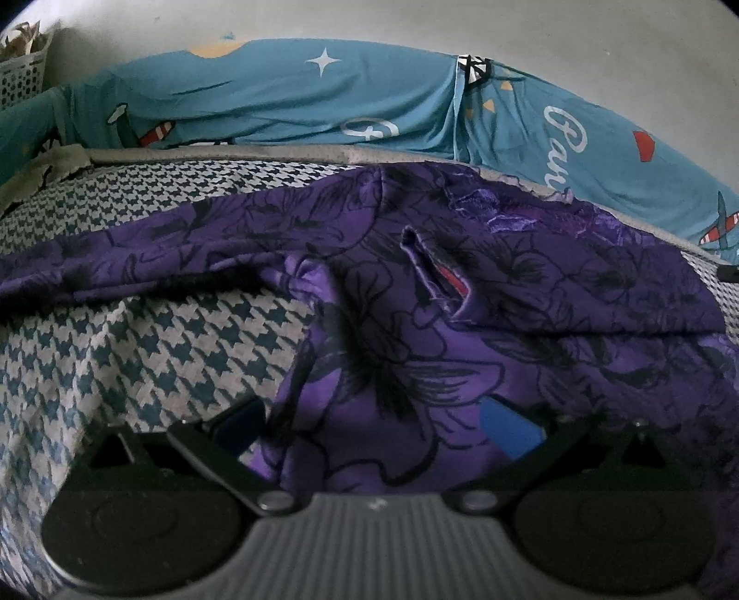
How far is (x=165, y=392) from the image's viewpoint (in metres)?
0.16

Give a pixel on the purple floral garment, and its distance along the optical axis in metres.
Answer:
(462,333), 0.202 metres

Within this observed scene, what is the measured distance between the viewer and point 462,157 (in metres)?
0.42

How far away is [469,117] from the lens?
0.40 metres

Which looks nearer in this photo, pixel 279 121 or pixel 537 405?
pixel 537 405

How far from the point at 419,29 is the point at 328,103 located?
0.20m

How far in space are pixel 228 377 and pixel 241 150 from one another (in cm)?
35.5

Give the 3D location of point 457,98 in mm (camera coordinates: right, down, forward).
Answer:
(104, -288, 380)

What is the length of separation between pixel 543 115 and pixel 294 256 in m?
0.43

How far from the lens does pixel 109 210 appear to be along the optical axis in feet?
0.91

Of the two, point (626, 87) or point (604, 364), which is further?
point (626, 87)

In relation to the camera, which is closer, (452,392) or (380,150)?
(452,392)

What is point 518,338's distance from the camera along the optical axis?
0.20 m

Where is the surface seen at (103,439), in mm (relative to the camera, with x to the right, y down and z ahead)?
(-73, 32, 66)

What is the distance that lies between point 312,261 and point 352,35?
1.462 feet

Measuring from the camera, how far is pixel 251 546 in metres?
0.04

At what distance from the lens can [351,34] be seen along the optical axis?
0.40 metres

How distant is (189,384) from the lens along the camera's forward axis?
0.16m

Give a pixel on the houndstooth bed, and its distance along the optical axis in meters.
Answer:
(153,342), 0.177 meters
